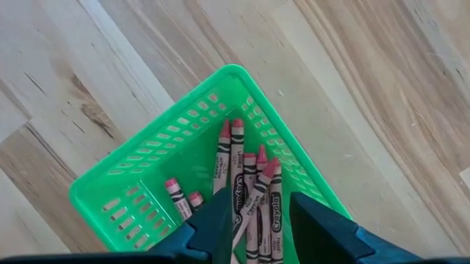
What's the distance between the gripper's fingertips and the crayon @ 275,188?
8.2 cm
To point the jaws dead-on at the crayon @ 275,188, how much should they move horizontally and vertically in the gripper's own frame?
1.2 cm to the right, then 3.3 cm down
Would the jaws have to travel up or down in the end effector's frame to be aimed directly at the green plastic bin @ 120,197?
down
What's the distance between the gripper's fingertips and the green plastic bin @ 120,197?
10.7 cm
